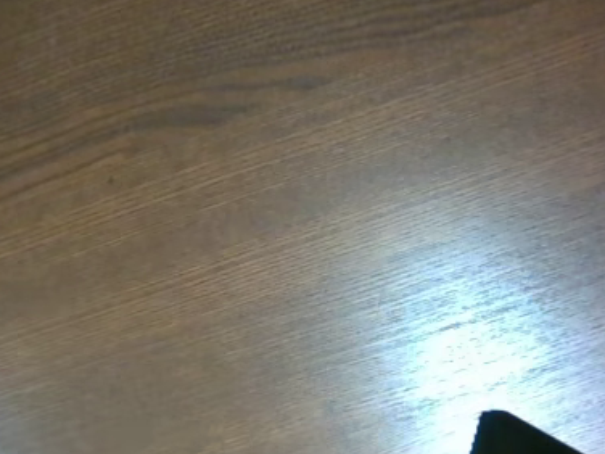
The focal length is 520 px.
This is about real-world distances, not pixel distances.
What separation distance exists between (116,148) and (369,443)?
226 mm

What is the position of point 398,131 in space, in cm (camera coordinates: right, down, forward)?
(4.8, -4.9, 28.3)

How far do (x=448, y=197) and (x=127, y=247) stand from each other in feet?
0.57

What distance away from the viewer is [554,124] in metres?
0.30

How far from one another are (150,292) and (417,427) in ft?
0.59

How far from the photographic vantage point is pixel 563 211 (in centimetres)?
31.2

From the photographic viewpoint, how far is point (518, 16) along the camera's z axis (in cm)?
28.3

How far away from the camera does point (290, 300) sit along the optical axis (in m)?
0.29

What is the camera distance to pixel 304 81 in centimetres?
26.7

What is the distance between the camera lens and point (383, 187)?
0.943ft

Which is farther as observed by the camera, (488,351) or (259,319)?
(488,351)

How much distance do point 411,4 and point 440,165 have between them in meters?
0.08

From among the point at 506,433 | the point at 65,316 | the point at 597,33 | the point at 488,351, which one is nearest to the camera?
the point at 506,433

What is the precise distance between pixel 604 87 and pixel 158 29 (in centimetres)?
23.1

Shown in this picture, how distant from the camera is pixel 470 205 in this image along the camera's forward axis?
0.30 meters

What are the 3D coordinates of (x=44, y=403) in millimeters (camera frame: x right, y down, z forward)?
(-146, 101, 275)

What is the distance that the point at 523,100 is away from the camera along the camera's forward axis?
0.961 ft

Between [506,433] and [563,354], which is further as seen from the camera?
[563,354]

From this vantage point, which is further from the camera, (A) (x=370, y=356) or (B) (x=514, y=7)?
(A) (x=370, y=356)

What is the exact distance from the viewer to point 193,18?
0.820 feet

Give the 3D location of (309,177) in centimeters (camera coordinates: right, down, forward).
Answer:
(0.3, -2.5, 27.8)

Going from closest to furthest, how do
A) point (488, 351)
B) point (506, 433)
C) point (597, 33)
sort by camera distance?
1. point (506, 433)
2. point (597, 33)
3. point (488, 351)

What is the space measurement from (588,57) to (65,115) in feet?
0.88
